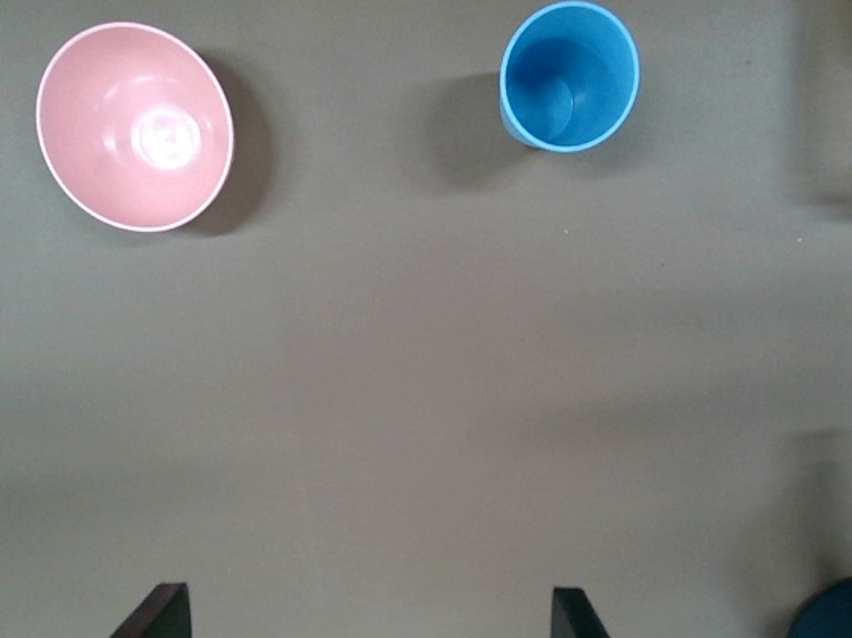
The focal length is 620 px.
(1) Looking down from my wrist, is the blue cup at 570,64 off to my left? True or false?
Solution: false
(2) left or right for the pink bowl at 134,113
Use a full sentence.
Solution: In the photo, the pink bowl at 134,113 is found to the left of the gripper.
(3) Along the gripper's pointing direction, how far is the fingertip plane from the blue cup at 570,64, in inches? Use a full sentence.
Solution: The forward distance from the fingertips along the gripper's axis to the blue cup at 570,64 is 11.8 inches.
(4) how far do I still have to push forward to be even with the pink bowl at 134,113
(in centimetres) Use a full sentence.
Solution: Ignoring sideways offset, the pink bowl at 134,113 is ahead of the fingertips along the gripper's pointing direction by 32.0 centimetres.
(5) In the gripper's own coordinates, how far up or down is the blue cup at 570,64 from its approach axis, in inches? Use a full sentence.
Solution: The up/down move of the end effector in its own frame that lines it up with the blue cup at 570,64 is 9.8 inches up.
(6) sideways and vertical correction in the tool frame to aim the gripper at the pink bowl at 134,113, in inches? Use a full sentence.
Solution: To center the pink bowl at 134,113 on the tool axis, the gripper moves 7.8 inches to the left and 8.7 inches up.
